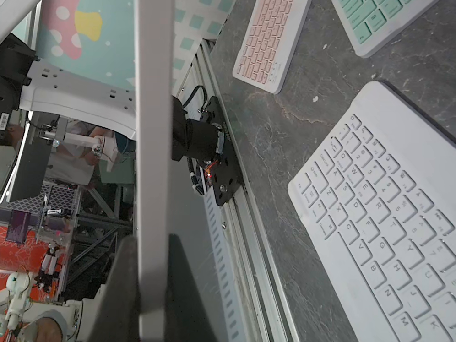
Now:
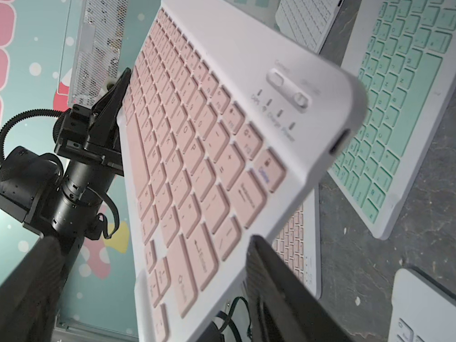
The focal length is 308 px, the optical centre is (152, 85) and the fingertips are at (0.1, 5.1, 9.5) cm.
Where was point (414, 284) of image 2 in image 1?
[380, 92]
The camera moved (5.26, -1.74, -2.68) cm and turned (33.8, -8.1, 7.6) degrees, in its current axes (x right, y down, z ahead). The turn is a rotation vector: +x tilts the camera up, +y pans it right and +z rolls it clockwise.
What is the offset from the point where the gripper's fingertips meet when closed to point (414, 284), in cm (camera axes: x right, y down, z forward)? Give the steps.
In image 1: (380, 92)
Lens distortion: small
With the camera's turn undone = (380, 92) rotated by (-33.8, 8.1, -7.6) degrees = (527, 269)
Disparity in x = 527 - 414 = 113 px
Pixels from centre = 527 - 152 = 375 px
Depth = (focal length * move right - pixels from centre * move ahead) / disparity = (308 * 5.26 - 375 * (-2.68)) / 113 = (1620.08 - (-1005)) / 113 = 2625.08 / 113 = 23.2 cm
Right of the camera: about 19.7 cm
Down from the camera: about 14.0 cm
Offset = (right, down, depth) - fingertips = (19.7, 14.0, 23.2) - (0.1, 5.1, 9.5) = (19.6, 8.9, 13.7) cm
Between the fingers? no
